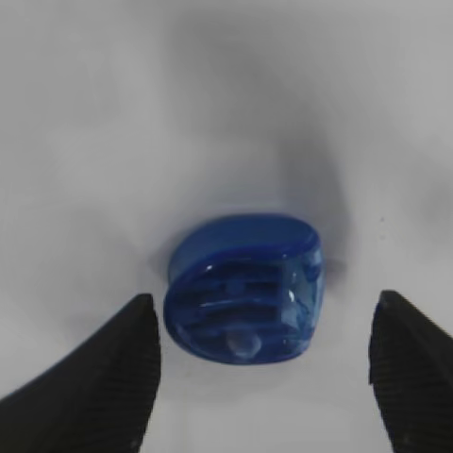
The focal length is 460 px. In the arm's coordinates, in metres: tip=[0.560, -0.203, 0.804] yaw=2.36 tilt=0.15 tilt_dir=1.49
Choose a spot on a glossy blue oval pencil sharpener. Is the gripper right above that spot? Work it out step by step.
Glossy blue oval pencil sharpener: at (243, 297)
Where the gripper would land: (263, 305)
Error right in the image ≈ -0.005 m
Error up in the image ≈ 0.008 m
Image right, in the arm's axes = (cos(yaw), sin(yaw)) = (cos(2.36), sin(2.36)) = (-0.710, 0.704)
Image up, in the arm's axes = (-sin(yaw), cos(yaw)) = (-0.704, -0.710)
Move = error right × image right + error up × image up = -0.005 × (-0.710, 0.704) + 0.008 × (-0.704, -0.710) = (-0.002, -0.009) m
New position = tip + move = (0.560, -0.203) + (-0.002, -0.009) = (0.558, -0.212) m
Length of the move = √((-0.002)² + (-0.009)²) = 0.009 m
Lined up (within 0.02 m)? 0.009 < 0.02, so yes
